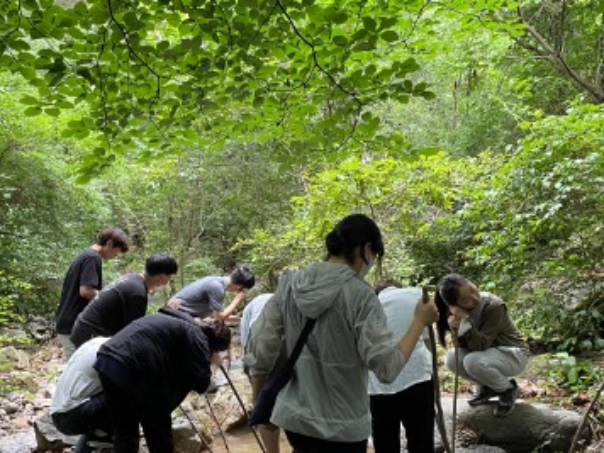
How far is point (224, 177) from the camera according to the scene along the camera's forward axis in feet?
48.0

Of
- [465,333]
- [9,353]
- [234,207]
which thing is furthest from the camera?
[234,207]

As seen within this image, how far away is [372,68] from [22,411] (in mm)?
6854

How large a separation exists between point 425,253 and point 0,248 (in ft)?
27.0

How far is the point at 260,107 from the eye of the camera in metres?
4.55

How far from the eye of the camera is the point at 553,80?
12702 mm

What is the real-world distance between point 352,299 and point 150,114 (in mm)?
2019

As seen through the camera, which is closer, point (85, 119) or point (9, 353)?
point (85, 119)

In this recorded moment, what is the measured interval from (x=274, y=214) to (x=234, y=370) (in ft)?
16.1

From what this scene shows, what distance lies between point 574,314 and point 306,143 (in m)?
5.47

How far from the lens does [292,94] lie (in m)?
4.40

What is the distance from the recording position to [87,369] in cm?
493

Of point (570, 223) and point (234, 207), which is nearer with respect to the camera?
point (570, 223)

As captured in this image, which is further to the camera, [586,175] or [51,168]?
[51,168]

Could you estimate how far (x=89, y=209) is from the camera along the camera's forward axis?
13.7m

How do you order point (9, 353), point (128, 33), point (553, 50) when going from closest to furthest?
point (128, 33) < point (9, 353) < point (553, 50)

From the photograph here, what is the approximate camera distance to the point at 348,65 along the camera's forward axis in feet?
15.0

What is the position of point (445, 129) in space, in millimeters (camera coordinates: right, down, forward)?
(3489, -2319, 14860)

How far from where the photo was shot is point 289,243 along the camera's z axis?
39.7 ft

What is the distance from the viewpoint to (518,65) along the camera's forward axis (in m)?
12.7

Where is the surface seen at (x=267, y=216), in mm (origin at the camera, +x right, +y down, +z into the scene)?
(-822, -218, 14676)

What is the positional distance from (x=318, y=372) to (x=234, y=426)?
4950mm

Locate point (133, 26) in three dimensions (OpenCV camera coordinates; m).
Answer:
(-1.01, -1.20, 3.82)
